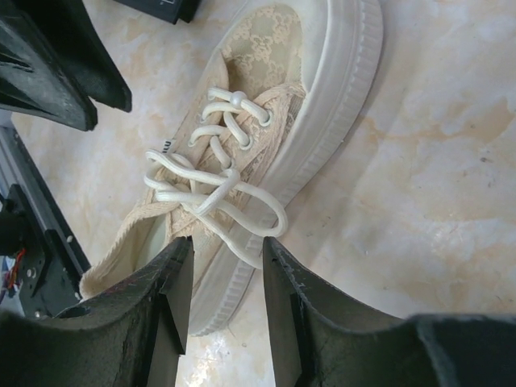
- Would a small move of the gripper to the camera's left take it farther from the ribbed sole? Return JSON.
- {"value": "yes"}
- Mirror this picture across its vertical midline: is the ribbed sole now left or right of centre? Return JSON.
- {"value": "left"}
